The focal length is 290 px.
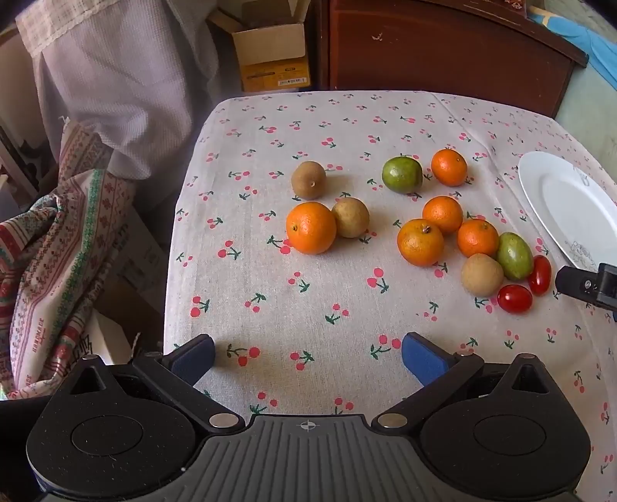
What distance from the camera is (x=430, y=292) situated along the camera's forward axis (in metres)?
0.17

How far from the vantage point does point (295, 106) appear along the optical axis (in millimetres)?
298

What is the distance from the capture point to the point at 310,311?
0.17 meters

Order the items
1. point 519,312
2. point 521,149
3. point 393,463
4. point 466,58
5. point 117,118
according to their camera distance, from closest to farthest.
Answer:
point 393,463, point 519,312, point 521,149, point 466,58, point 117,118

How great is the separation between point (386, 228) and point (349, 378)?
0.11 metres

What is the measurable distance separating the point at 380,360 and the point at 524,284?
0.413 ft

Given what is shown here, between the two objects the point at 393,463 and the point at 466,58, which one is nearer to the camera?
the point at 393,463

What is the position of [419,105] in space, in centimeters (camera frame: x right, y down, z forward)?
(13.9, -20.3, 30.2)

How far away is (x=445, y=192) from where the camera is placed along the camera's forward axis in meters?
0.22

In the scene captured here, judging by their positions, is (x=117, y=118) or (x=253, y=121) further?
(x=117, y=118)

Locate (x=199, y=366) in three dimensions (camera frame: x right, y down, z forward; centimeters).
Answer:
(-5.1, 4.6, 12.2)

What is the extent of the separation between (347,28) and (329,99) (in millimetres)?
116

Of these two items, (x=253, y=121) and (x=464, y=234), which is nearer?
(x=464, y=234)

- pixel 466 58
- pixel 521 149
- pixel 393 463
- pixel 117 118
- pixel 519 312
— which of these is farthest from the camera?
pixel 117 118

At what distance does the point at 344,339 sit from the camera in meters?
0.16

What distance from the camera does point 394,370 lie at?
0.479 ft

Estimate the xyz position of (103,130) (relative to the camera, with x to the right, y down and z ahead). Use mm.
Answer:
(-313, -208, 318)

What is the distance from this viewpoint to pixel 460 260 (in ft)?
0.60

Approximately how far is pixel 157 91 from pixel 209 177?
0.888ft

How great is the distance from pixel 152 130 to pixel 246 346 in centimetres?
38.0

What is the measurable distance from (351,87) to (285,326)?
0.36 meters

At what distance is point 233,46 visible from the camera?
0.41m

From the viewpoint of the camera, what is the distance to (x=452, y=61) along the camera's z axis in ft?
0.99
